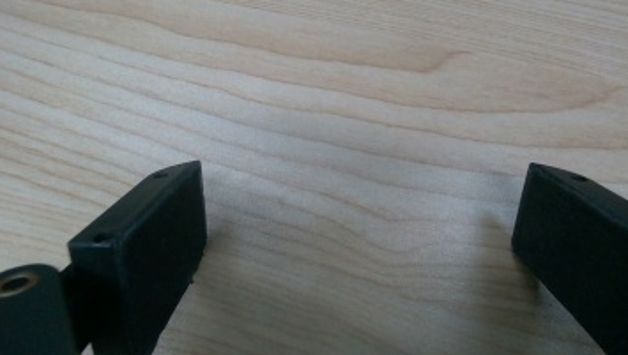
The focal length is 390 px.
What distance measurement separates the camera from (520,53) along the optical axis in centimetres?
13.2

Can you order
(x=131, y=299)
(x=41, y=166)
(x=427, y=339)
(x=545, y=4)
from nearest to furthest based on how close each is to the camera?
(x=131, y=299) < (x=427, y=339) < (x=41, y=166) < (x=545, y=4)

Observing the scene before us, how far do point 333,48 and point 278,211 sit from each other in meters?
0.06

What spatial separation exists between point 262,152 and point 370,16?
6.8 cm

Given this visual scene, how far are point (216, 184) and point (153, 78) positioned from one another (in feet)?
0.15

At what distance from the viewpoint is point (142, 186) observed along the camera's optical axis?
0.08 m

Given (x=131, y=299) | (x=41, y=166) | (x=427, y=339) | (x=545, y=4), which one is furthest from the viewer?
(x=545, y=4)

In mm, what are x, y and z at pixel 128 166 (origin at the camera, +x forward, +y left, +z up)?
(116, 55, 3)

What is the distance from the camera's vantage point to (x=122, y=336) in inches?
2.58

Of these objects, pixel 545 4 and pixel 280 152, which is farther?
pixel 545 4

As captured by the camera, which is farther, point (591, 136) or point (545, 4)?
point (545, 4)

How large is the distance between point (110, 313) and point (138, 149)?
0.213ft

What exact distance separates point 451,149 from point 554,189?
0.04m

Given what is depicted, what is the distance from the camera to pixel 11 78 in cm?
13.0

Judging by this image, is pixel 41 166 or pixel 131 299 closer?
pixel 131 299

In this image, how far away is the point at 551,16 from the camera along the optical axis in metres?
0.14

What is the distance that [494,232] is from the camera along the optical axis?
0.349ft

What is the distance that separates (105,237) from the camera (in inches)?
2.45

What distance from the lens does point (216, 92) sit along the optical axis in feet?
0.41

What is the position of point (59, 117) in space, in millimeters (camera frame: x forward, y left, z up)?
(123, 81, 19)

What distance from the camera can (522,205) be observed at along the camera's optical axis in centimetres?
8.7

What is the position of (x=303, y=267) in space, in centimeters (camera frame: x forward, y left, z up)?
(10.3, 0.3, -2.4)

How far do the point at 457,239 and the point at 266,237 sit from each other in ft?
0.17
